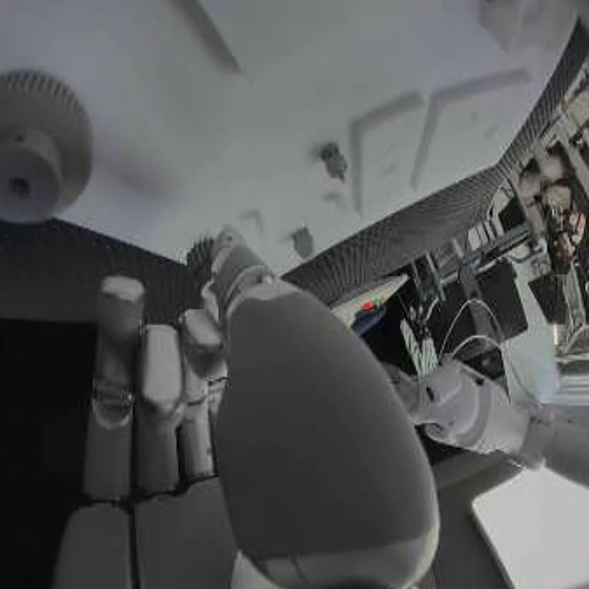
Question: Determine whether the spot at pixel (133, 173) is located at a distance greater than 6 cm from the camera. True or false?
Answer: true

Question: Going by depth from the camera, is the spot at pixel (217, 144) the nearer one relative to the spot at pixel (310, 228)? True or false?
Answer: true

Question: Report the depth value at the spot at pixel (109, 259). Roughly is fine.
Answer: In camera coordinates, the spot at pixel (109, 259) has a depth of 14 cm.

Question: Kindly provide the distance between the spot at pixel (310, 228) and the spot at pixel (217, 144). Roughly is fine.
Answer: The Euclidean distance from the spot at pixel (310, 228) to the spot at pixel (217, 144) measures 14 cm.

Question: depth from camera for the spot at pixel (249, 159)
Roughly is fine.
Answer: The camera sees the spot at pixel (249, 159) at a depth of 13 cm.

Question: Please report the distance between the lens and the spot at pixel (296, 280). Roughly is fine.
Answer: In this image, the depth of the spot at pixel (296, 280) is roughly 37 cm.

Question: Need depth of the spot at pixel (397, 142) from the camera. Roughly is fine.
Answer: By my estimate, the spot at pixel (397, 142) is 16 cm from the camera.

